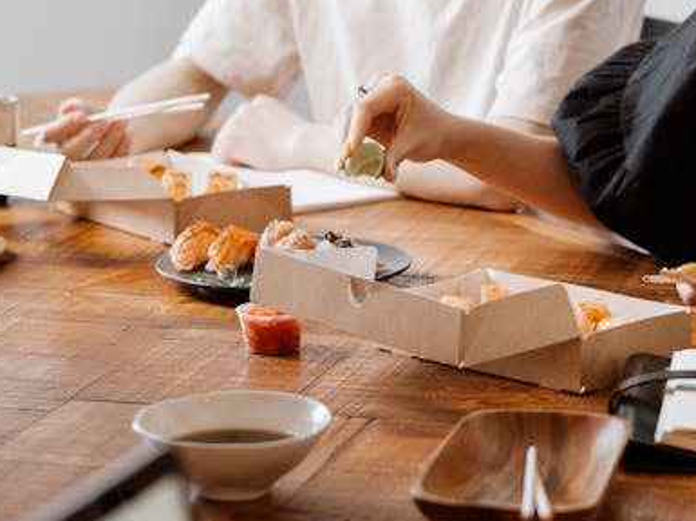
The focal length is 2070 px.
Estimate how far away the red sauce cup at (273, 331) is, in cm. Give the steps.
Edges: (240, 330), (302, 330)
Actual size ≈ 5.6 cm
Size in the image = 302 − 240 = 62 px
Depth = focal length × actual size / size in the image = 2070 × 5.6 / 62 = 187.0 cm
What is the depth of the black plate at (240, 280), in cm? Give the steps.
Edges: (162, 279), (413, 264)
Actual size ≈ 25.0 cm
Size in the image = √((413 − 162)² + (279 − 264)²) = 251 px
Depth = focal length × actual size / size in the image = 2070 × 25.0 / 251 = 206.2 cm
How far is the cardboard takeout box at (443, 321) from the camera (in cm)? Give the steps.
Edges: (253, 266), (682, 349)
Actual size ≈ 38.0 cm
Size in the image = √((682 − 253)² + (349 − 266)²) = 437 px
Depth = focal length × actual size / size in the image = 2070 × 38.0 / 437 = 180.0 cm
